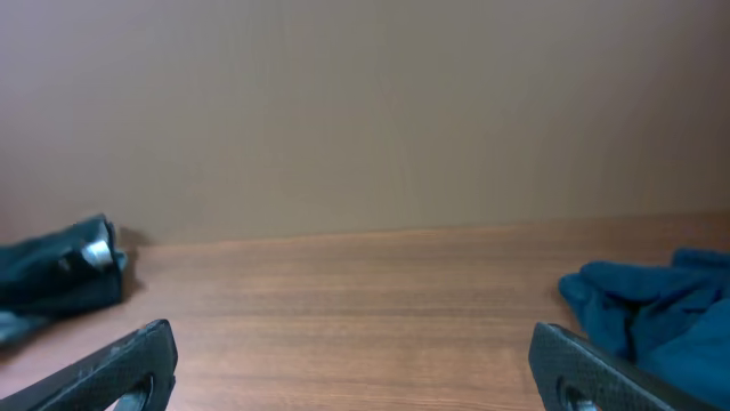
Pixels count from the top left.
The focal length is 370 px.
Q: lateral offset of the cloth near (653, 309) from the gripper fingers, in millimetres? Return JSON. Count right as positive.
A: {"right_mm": 247}
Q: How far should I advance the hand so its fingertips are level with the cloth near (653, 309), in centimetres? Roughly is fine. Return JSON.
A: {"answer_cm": 18}
